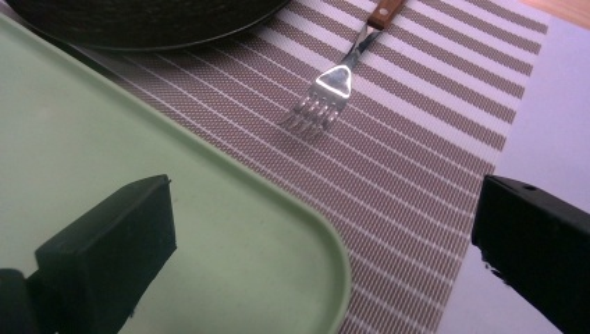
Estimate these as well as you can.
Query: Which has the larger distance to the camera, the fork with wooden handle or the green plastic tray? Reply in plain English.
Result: The fork with wooden handle, by depth.
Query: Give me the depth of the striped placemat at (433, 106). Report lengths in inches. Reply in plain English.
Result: 7.3 inches, roughly.
